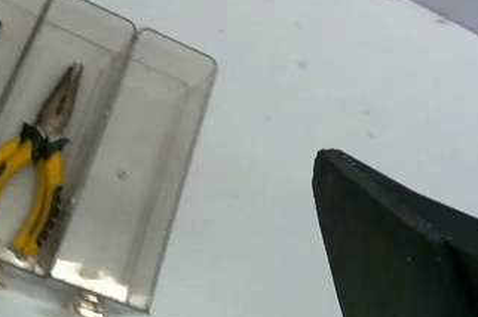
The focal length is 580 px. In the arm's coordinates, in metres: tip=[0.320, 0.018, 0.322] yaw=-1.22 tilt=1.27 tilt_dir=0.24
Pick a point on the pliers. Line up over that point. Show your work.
Pliers: at (42, 141)
Where the gripper would land: (8, 264)
Offset right in the picture ≈ 0.017 m
Offset up in the picture ≈ 0.095 m
Picture right, in the arm's axes = (cos(yaw), sin(yaw)) = (cos(-1.22), sin(-1.22)) = (0.344, -0.939)
Picture up, in the arm's axes = (-sin(yaw), cos(yaw)) = (0.939, 0.344)
Move = offset right × picture right + offset up × picture up = 0.017 × (0.344, -0.939) + 0.095 × (0.939, 0.344) = (0.095, 0.017) m
New position = tip + move = (0.320, 0.018) + (0.095, 0.017) = (0.415, 0.035) m
Distance to move = √(0.095² + 0.017²) = 0.097 m
Already lined up (within 0.02 m)? 0.097 ≥ 0.02, so no
